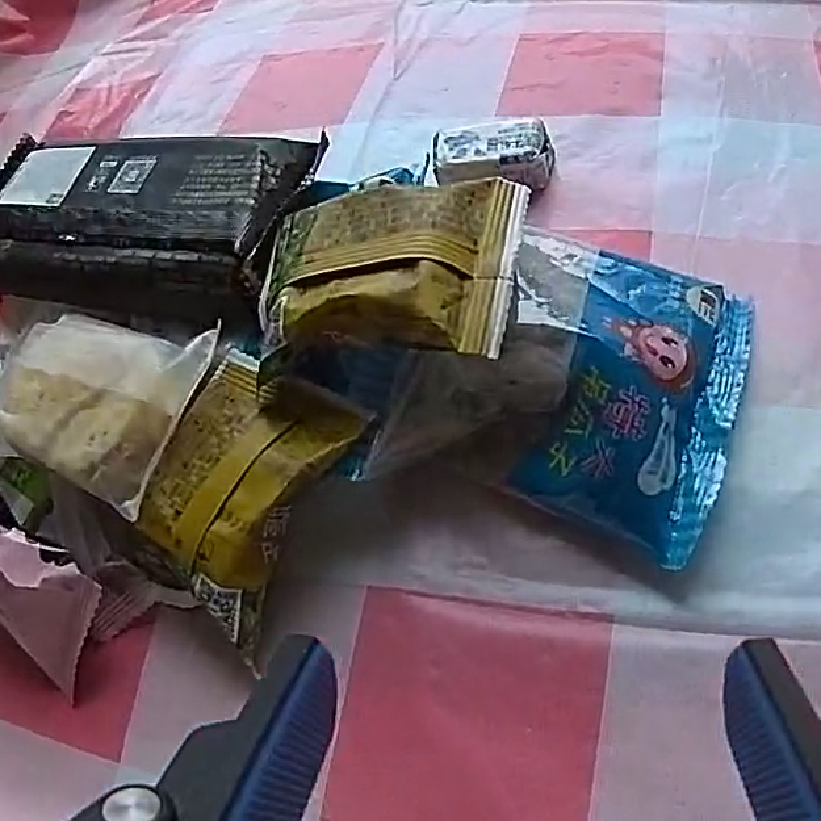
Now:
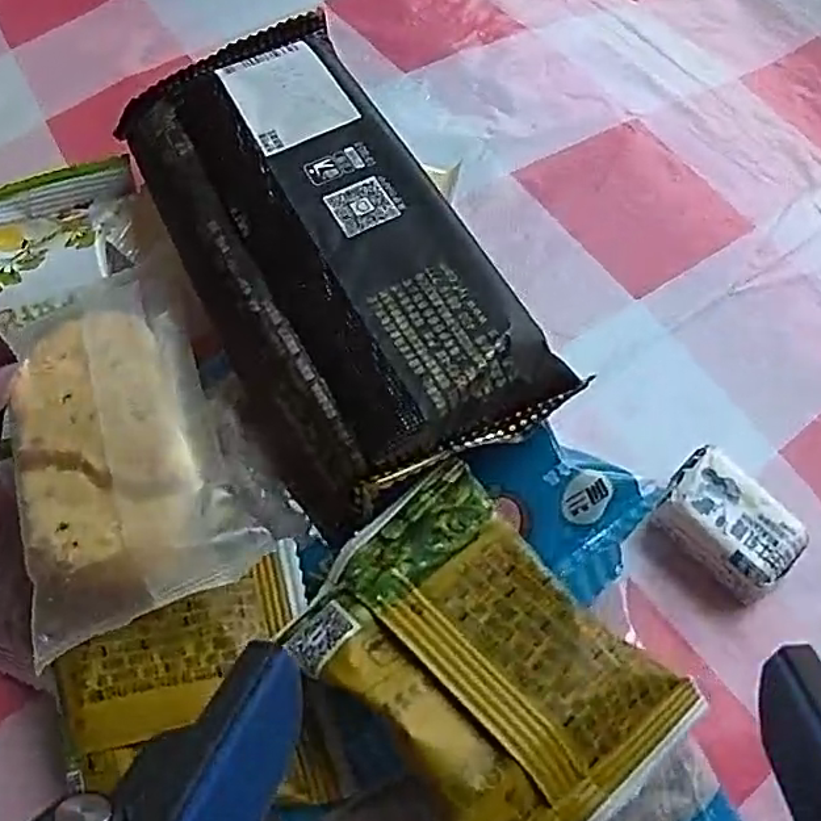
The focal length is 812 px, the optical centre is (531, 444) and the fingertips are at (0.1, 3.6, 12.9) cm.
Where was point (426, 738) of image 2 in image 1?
[361, 291]
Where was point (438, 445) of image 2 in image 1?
[267, 221]
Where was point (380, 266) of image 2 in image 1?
[165, 185]
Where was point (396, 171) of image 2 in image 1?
[138, 148]
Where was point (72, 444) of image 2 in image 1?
[63, 408]
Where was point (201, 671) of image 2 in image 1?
[230, 440]
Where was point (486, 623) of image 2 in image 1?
[351, 231]
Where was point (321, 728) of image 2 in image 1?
[323, 399]
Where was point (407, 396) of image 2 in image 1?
[229, 214]
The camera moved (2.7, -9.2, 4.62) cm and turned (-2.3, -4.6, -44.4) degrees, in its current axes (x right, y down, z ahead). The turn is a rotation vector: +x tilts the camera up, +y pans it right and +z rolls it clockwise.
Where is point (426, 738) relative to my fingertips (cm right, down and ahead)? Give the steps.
Match in image 1: (361, 291)
Lens distortion: small
Corrected for the turn = (361, 291) rotated by (2.3, 4.6, 44.4) degrees = (588, 209)
Shift in y = 209 − 738 = -529 px
Pixels from centre = 209 − 444 = -235 px
Depth = (focal length × move down − pixels from centre × move ahead) / shift = (812 × (-9.2) − (-235) × 4.62) / (-529) = (-7470.4 − (-1085.7)) / (-529) = -6384.7 / (-529) = 12.1 cm
Right of the camera ≈ -1.7 cm
Down from the camera ≈ 4.6 cm
From the fingertips = (right, down, depth) − fingertips = (-1.7, 4.6, 12.1) − (0.1, 3.6, 12.9) = (-1.8, 1.0, -0.8) cm
Between the fingers? yes
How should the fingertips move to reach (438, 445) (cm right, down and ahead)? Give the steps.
Match in image 1: (267, 221)
Lens distortion: too large to triangulate
Depth ≈ 15.3 cm
Right of the camera = (x − centre x) × depth / focal length = (438 − 531) × 15.3 / 812 = -1.8 cm
Down from the camera = (y − centre y) × depth / focal length = (445 − 444) × 15.3 / 812 = 0.0 cm
From the fingertips = (right, down, depth) − fingertips = (-1.8, 0.0, 15.3) − (0.1, 3.6, 12.9) = (-1.9, -3.6, 2.4) cm
Between the fingers? no
